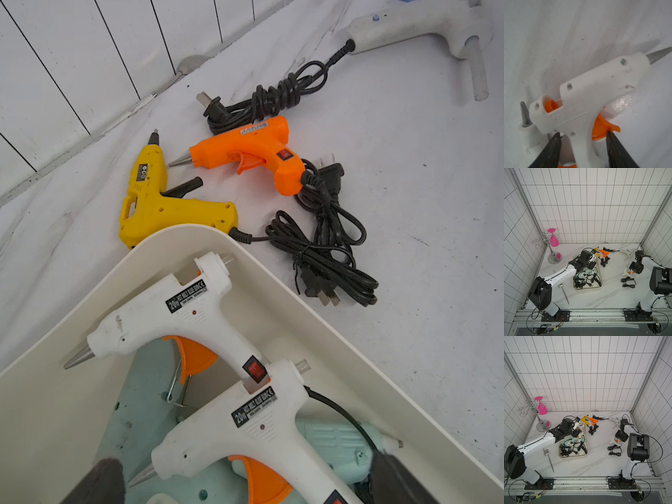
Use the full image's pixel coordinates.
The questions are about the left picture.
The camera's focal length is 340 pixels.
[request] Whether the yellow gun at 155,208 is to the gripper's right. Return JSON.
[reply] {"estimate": false}
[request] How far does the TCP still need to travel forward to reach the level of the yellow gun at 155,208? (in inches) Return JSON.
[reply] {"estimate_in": 9.5}
